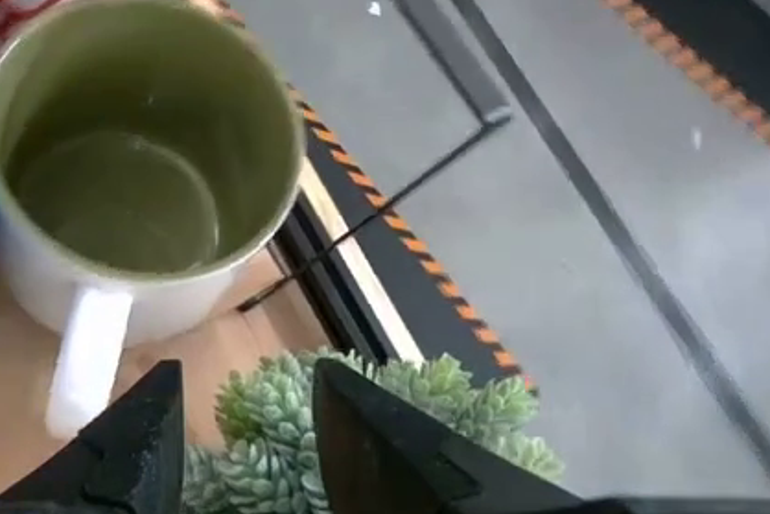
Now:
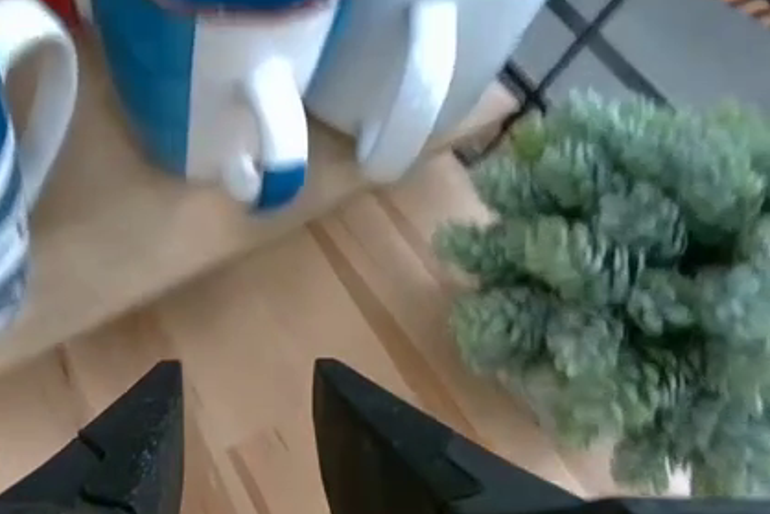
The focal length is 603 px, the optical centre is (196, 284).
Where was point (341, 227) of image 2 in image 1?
hidden
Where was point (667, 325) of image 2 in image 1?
out of view
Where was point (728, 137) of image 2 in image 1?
hidden
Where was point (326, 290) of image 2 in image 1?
hidden
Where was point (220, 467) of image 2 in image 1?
out of view
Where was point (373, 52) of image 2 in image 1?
[55, 299]
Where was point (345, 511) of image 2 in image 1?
on the gripper
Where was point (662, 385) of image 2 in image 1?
out of view
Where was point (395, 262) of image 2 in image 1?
hidden
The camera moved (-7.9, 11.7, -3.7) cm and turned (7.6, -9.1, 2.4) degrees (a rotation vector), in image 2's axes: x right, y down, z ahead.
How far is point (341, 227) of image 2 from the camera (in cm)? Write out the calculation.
Match in image 1: hidden, so can't triangulate
Depth ≈ 31.0 cm
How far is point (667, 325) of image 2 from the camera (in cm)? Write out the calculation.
Match in image 1: out of view, so can't triangulate
Depth ≈ 17.6 cm
